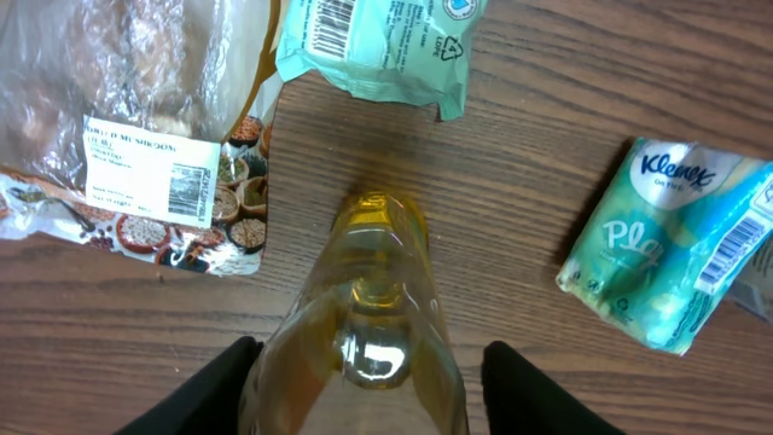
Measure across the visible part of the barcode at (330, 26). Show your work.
Physical span ≈ 1.3 cm
Opposite edges: (315, 24), (348, 30)
Span in the image = √((348 - 315)² + (30 - 24)²) = 34 px
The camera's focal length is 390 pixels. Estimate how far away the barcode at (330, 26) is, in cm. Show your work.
Depth = focal length · physical span / span in the image = 390 · 1.3 / 34 = 14.9 cm
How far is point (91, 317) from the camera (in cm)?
20.6
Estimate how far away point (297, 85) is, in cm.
17.3
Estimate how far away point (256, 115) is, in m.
0.17
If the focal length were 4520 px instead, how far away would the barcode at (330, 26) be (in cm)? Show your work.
Depth = focal length · physical span / span in the image = 4520 · 1.3 / 34 = 172.8 cm
